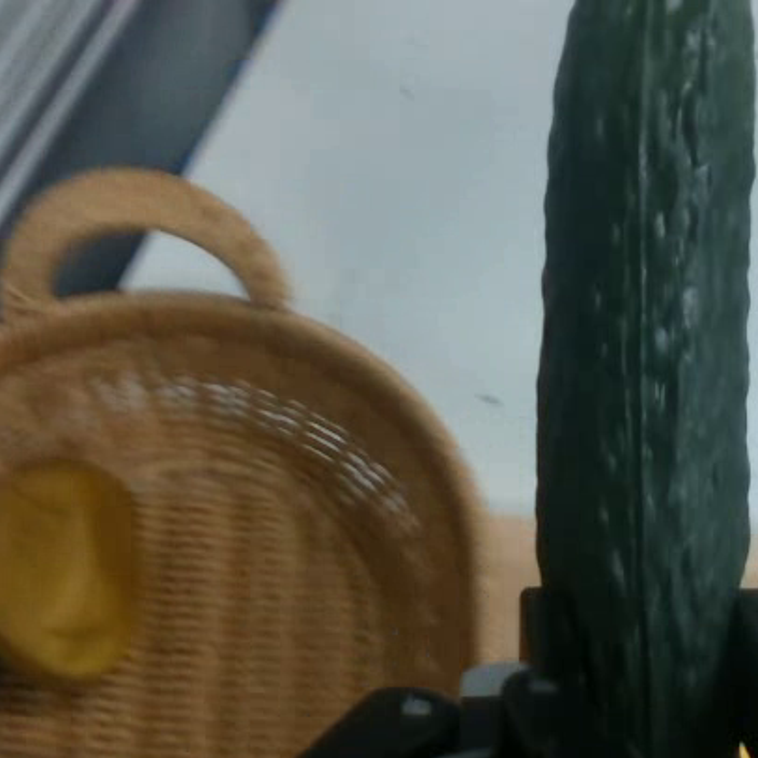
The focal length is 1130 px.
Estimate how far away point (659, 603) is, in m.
0.155
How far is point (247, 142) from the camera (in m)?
0.568
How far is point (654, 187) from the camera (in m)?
0.155
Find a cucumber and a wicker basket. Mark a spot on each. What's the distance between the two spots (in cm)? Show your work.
Cucumber: pixel (643, 372), depth ≈ 15.5 cm
Wicker basket: pixel (299, 486), depth ≈ 47.0 cm
Difference in the image plane ≈ 9.6 cm
Depth difference = 47.0 − 15.5 = 31.5 cm
Distance = √(difference in the image plane² + depth difference²) = √(9.6² + 31.5²) = 32.9 cm
